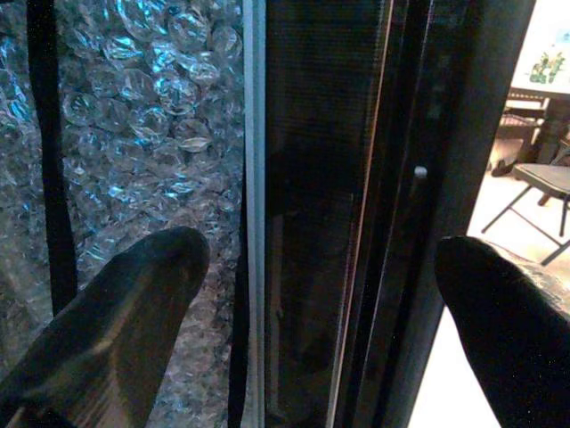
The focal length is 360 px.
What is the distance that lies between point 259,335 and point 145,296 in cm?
8.4

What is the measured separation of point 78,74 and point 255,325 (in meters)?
0.101

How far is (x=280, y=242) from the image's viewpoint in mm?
121

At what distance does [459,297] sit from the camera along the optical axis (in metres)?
0.089

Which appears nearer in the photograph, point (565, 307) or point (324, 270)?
point (565, 307)

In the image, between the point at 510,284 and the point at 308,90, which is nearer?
the point at 510,284

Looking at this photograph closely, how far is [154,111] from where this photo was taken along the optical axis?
0.097 m

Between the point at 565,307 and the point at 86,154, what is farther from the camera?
the point at 86,154

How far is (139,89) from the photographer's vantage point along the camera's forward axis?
0.094 m

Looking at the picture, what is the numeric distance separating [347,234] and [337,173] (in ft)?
0.071

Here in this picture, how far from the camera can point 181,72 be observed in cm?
9.3

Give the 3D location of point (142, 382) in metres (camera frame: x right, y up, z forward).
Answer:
(-0.025, -0.031, 0.065)

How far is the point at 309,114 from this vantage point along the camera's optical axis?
9.9cm

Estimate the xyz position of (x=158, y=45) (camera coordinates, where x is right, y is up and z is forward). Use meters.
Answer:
(-0.032, 0.042, 0.091)

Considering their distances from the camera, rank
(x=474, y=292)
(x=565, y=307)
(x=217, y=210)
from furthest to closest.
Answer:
(x=217, y=210)
(x=474, y=292)
(x=565, y=307)

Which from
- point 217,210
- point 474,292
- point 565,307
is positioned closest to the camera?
point 565,307

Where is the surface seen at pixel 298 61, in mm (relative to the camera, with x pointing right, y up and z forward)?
(4, 39, 95)

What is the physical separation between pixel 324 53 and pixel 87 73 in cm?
6.3

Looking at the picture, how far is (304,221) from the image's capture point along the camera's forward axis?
116mm

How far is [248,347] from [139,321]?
0.286 ft

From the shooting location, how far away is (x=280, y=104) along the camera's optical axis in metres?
0.098

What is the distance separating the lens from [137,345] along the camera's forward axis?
63mm

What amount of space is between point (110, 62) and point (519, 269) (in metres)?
0.107
